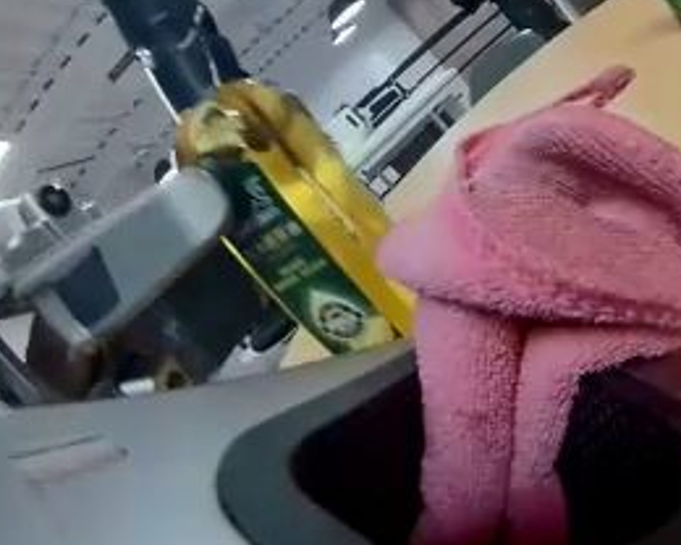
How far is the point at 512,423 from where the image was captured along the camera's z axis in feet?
0.27

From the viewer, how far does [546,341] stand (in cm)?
7.4

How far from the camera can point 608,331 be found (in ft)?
0.22

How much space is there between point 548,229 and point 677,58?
0.34 m

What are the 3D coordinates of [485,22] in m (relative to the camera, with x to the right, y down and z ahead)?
(1.323, -2.495, 3.260)

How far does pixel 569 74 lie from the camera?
418 millimetres

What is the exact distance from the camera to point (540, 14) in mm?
1801

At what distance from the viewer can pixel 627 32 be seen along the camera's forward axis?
34.2 cm

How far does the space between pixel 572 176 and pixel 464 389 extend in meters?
0.05

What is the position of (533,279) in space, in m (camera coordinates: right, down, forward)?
(0.034, 0.003, 0.068)

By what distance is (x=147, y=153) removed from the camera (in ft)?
18.30

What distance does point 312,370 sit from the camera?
10.0cm

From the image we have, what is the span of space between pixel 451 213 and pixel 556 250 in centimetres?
2.1

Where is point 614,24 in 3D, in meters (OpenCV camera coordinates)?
(0.381, -0.351, 0.398)

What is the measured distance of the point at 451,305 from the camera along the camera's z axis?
0.251ft
